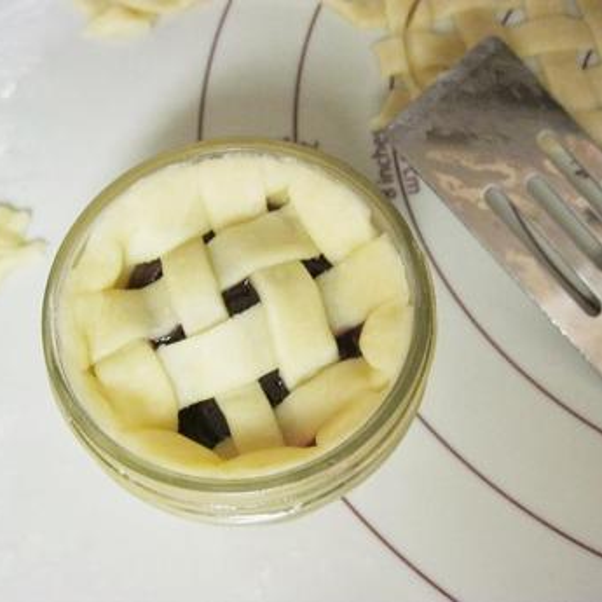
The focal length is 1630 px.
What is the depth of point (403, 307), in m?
0.34
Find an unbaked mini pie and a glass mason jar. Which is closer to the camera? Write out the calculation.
Unbaked mini pie: at (234, 314), depth ~ 35.1 cm
Glass mason jar: at (290, 480), depth ~ 31.8 cm
Comparison: 31.8 < 35.1
Answer: glass mason jar
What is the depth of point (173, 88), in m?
0.40
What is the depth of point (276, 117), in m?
0.40
